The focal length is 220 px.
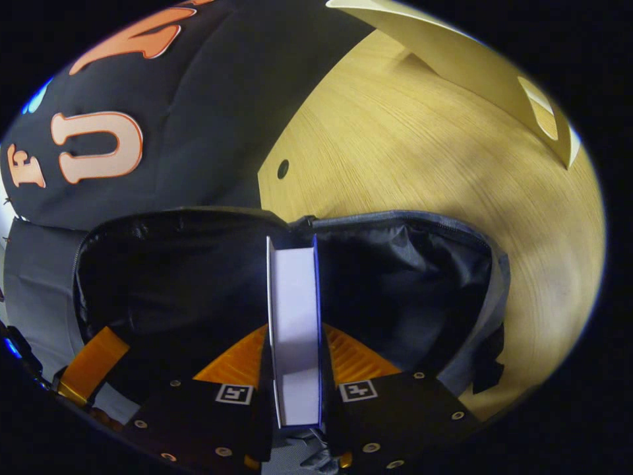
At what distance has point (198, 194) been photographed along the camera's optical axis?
0.637 meters

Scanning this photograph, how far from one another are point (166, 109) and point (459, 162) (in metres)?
0.572

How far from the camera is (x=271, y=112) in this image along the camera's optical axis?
462 mm

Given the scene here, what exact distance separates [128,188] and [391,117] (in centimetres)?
73.6

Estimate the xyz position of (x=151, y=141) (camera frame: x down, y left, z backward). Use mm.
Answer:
(-292, 413, -369)

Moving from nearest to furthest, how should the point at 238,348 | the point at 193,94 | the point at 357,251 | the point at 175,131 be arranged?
the point at 238,348, the point at 357,251, the point at 193,94, the point at 175,131

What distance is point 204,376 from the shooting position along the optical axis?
6.8 centimetres

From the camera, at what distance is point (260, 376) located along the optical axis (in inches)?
3.11

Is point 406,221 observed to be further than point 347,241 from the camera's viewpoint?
No

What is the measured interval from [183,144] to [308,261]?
0.543m

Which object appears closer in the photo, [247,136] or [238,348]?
[238,348]

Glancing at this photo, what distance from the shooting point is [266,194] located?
594 mm

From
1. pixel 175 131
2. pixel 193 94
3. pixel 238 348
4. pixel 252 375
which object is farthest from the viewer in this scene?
pixel 175 131

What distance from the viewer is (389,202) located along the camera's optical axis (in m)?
0.262

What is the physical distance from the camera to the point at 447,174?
0.635 feet

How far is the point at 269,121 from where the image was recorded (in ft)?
1.597

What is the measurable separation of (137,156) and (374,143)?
1.921 ft

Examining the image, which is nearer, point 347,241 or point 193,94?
point 347,241

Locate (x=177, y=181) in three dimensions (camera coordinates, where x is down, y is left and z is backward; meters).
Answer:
(-0.206, 0.429, -0.542)

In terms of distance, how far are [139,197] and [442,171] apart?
0.802m

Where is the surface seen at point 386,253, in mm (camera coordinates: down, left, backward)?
(20, -78, -229)

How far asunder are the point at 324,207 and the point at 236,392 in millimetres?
346

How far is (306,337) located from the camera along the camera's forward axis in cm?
12.0
